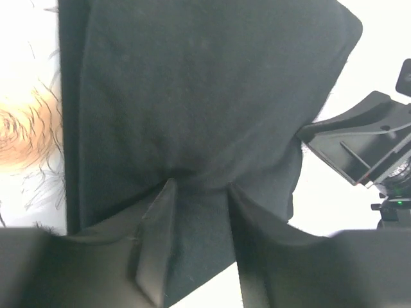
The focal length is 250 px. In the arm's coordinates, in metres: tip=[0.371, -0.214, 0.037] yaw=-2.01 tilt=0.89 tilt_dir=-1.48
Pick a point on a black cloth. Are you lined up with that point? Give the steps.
Black cloth: at (193, 128)
Going straight down, the gripper lands at: (177, 175)
Error right in the image ≈ 0.013 m
Error up in the image ≈ 0.029 m
Image right, in the arm's axes = (cos(yaw), sin(yaw)) = (cos(-2.01), sin(-2.01)) = (-0.425, -0.905)
Image up, in the arm's axes = (-sin(yaw), cos(yaw)) = (0.905, -0.425)
Move = error right * image right + error up * image up = 0.013 * (-0.425, -0.905) + 0.029 * (0.905, -0.425) = (0.021, -0.024) m
New position = tip + move = (0.371, -0.214) + (0.021, -0.024) = (0.392, -0.238) m
Length of the move = sqrt(0.021^2 + (-0.024)^2) = 0.032 m
Lined up (within 0.02 m)? 0.032 >= 0.02, so no
